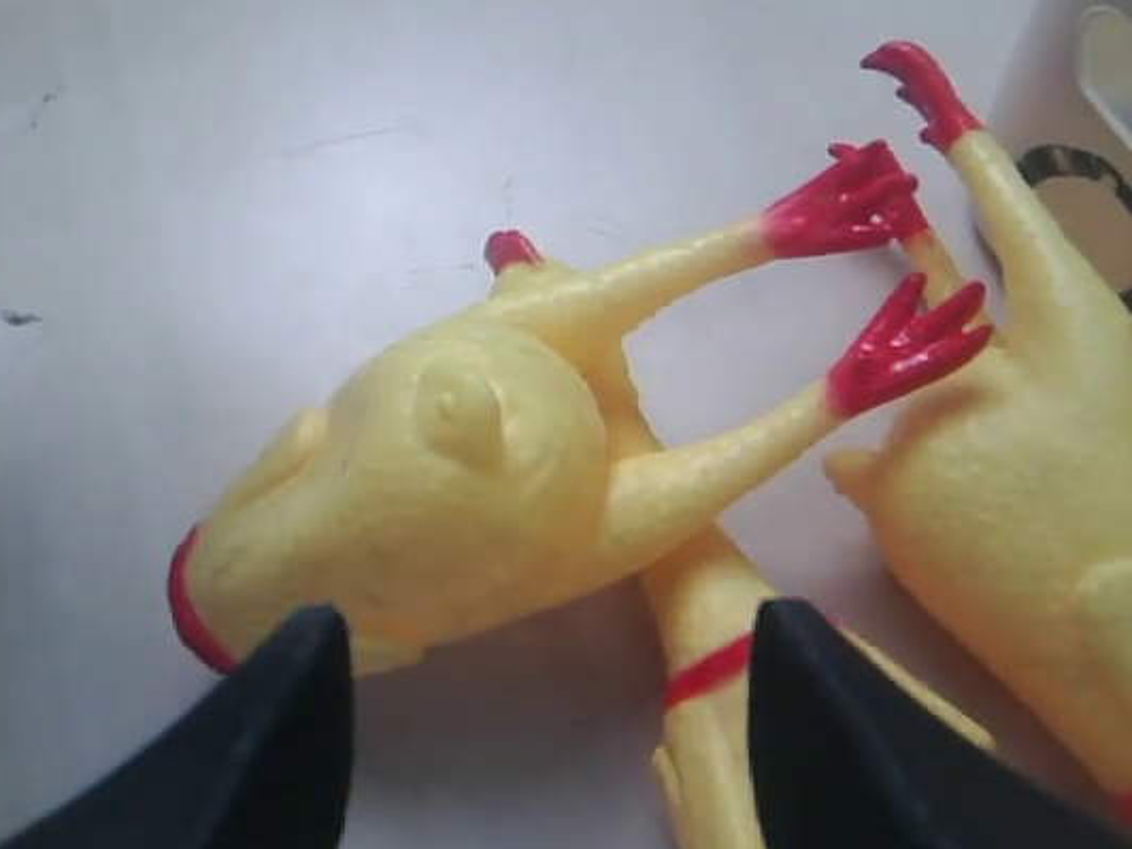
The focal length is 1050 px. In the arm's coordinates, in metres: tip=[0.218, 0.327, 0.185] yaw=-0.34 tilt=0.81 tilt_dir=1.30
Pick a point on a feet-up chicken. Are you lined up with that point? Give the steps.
Feet-up chicken: pixel (707, 592)
Where the gripper would land if it went straight down: (580, 817)
Offset right in the picture ~ 0.036 m
Offset up in the picture ~ 0.055 m
Picture right, in the arm's axes = (cos(yaw), sin(yaw)) = (cos(-0.34), sin(-0.34)) = (0.943, -0.333)
Picture up, in the arm's axes = (-sin(yaw), cos(yaw)) = (0.333, 0.943)
Move = offset right * picture right + offset up * picture up = 0.036 * (0.943, -0.333) + 0.055 * (0.333, 0.943) = (0.052, 0.040) m
Goal = tip + move = (0.218, 0.327) + (0.052, 0.040) = (0.270, 0.367) m
Length of the move = sqrt(0.052**2 + 0.040**2) = 0.066 m
Lined up (within 0.02 m)? 0.066 >= 0.02, so no
